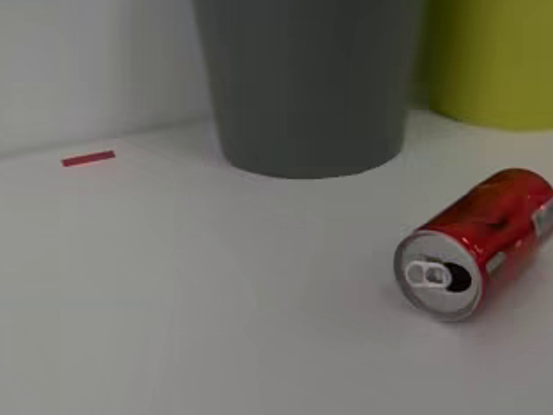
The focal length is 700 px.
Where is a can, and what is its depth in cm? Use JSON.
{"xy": [452, 263], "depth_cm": 36.2}
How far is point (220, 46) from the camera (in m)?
0.511
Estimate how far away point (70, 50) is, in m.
0.601
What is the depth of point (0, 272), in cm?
45.2
